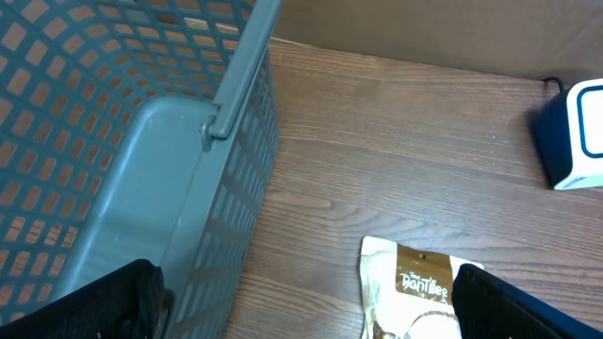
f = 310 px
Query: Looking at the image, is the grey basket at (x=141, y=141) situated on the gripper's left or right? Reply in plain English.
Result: The grey basket at (x=141, y=141) is positioned to the gripper's left.
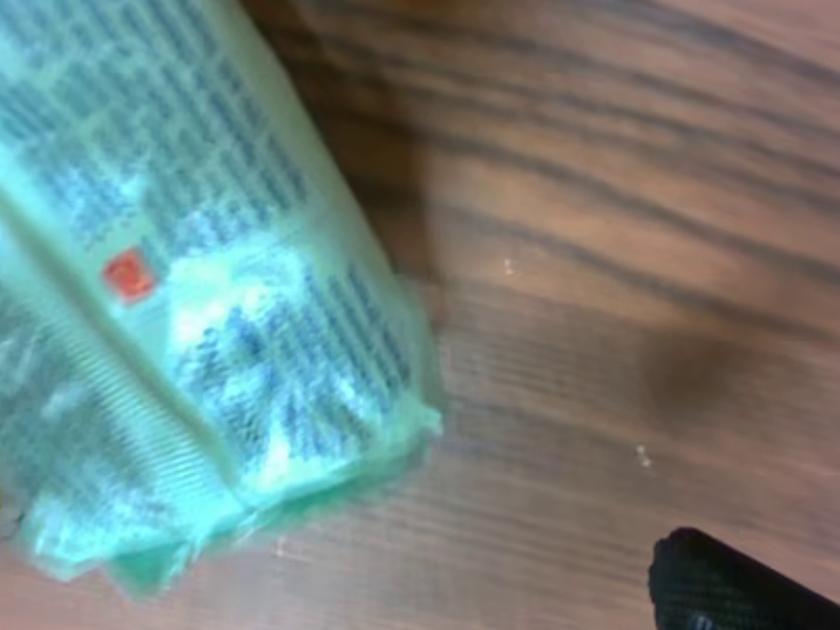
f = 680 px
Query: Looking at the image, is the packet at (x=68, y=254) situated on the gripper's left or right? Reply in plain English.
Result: The packet at (x=68, y=254) is positioned to the gripper's left.
